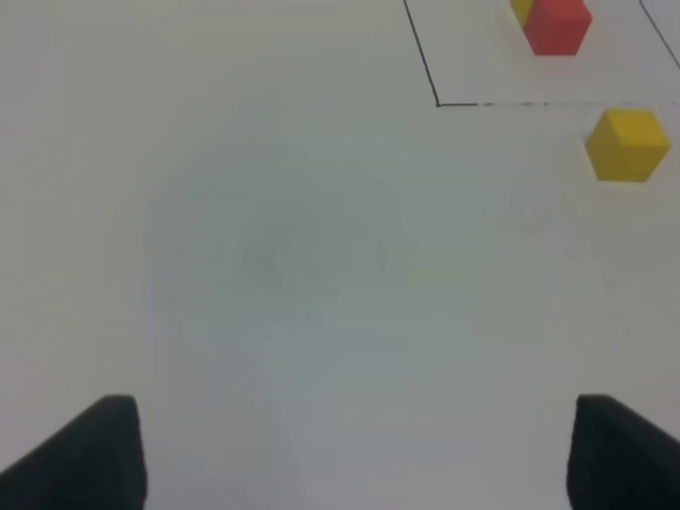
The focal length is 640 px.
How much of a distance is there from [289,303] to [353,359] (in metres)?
0.055

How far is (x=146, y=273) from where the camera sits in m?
0.411

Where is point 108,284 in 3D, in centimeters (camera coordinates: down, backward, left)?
(1.6, -40.3, 14.7)

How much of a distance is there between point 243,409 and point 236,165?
7.55 inches

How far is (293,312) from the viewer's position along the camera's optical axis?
404 mm

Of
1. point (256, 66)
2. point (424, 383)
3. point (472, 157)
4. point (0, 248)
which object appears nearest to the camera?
point (424, 383)

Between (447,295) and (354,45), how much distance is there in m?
0.270

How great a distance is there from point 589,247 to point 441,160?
0.126 m

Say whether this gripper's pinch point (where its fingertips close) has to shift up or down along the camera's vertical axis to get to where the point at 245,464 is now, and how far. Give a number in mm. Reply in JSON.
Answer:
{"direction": "down", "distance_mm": 79}

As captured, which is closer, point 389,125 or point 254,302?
point 254,302

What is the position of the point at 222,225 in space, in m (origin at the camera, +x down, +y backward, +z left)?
(-0.023, -0.440, 0.084)

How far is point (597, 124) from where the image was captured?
0.509 metres

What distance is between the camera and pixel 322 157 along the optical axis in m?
0.489

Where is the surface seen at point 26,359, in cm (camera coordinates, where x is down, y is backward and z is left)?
(5.7, -36.7, 18.0)

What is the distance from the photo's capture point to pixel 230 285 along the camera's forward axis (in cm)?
41.1

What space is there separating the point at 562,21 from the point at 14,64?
1.504ft

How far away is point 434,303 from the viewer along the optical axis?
41.9cm

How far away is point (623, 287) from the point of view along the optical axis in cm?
44.4

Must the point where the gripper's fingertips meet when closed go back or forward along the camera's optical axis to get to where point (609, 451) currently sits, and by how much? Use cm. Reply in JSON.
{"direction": "back", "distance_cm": 2.0}

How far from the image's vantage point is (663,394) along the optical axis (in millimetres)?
396

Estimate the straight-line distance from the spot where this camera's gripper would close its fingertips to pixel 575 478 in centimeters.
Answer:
4.0

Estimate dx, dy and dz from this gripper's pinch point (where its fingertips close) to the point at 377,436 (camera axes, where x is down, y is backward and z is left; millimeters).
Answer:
(69, -238, -14)

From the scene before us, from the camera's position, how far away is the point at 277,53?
559mm

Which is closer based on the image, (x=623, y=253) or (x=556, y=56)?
(x=623, y=253)

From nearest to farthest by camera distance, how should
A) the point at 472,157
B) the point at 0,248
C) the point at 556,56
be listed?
the point at 0,248
the point at 472,157
the point at 556,56

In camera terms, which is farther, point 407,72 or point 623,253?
point 407,72

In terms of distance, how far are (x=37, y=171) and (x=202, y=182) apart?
112 mm
